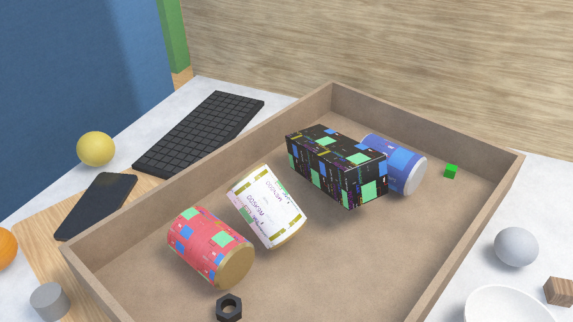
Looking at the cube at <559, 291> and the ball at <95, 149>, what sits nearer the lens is the cube.
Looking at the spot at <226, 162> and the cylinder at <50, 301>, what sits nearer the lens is the cylinder at <50, 301>.
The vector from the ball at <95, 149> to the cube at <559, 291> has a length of 29.7 inches.
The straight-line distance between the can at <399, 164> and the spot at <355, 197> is 4.6 inches.
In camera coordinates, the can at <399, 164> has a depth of 25.7 inches.
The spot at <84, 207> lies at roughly 26.2 inches from the camera.
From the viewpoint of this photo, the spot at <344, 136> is 26.5 inches away.
